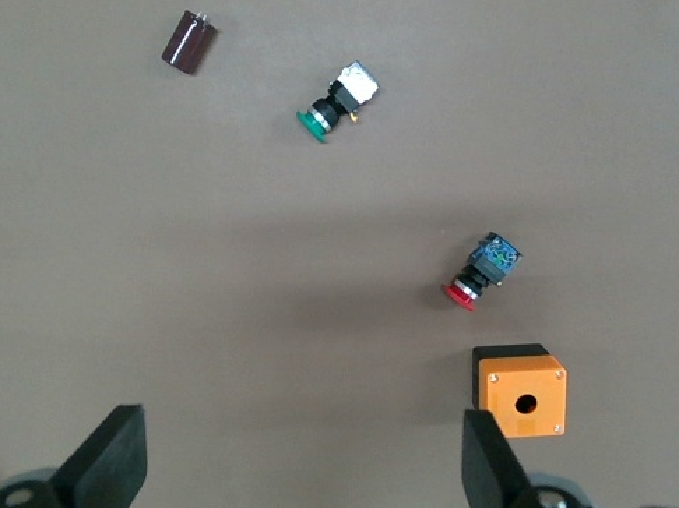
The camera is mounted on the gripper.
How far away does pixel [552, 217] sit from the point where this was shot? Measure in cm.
I'd say 54.9 cm.
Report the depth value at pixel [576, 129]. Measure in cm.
That's 52.8 cm.
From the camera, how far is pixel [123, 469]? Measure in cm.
That's 13.9 cm.
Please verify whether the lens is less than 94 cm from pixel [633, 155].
yes
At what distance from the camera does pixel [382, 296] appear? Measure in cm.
Pixel [382, 296] sits about 57.1 cm away.
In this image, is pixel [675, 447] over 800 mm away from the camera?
no
